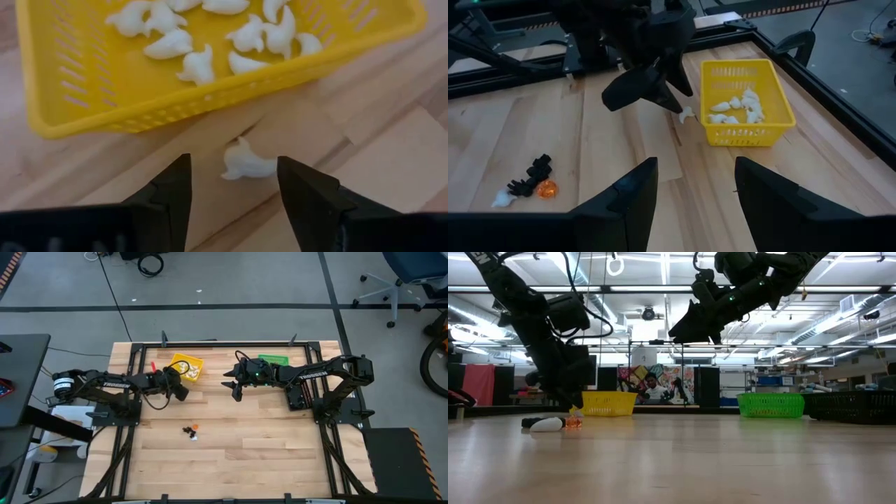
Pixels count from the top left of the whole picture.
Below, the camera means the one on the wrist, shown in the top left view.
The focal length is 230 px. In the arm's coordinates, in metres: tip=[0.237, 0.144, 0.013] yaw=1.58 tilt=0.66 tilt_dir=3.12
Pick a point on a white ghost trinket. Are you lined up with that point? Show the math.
White ghost trinket: pixel (246, 161)
Where the gripper would land if lowered straight down: (242, 172)
Offset right in the picture ≈ 0.002 m
Offset up in the picture ≈ 0.006 m
Picture right, in the arm's axes = (cos(yaw), sin(yaw)) = (cos(1.58), sin(1.58)) = (-0.009, 1.000)
Picture up, in the arm's axes = (-sin(yaw), cos(yaw)) = (-1.000, -0.009)
Move = offset right × picture right + offset up × picture up = 0.002 × (-0.009, 1.000) + 0.006 × (-1.000, -0.009) = (-0.006, 0.002) m
Goal = tip + move = (0.237, 0.144) + (-0.006, 0.002) = (0.231, 0.146) m
Distance to move = √((-0.006)² + 0.002²) = 0.006 m
Lined up (within 0.02 m)? 0.006 < 0.02, so yes
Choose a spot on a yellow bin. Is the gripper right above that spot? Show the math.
Yellow bin: pixel (140, 112)
Where the gripper would land if lowered straight down: (242, 172)
Offset right in the picture ≈ -0.040 m
Offset up in the picture ≈ 0.014 m
Picture right, in the arm's axes = (cos(yaw), sin(yaw)) = (cos(1.58), sin(1.58)) = (-0.009, 1.000)
Picture up, in the arm's axes = (-sin(yaw), cos(yaw)) = (-1.000, -0.009)
Move = offset right × picture right + offset up × picture up = -0.040 × (-0.009, 1.000) + 0.014 × (-1.000, -0.009) = (-0.014, -0.040) m
Goal = tip + move = (0.237, 0.144) + (-0.014, -0.040) = (0.223, 0.104) m
Distance to move = √((-0.014)² + (-0.040)²) = 0.042 m
Lined up (within 0.02 m)? 0.042 ≥ 0.02, so no
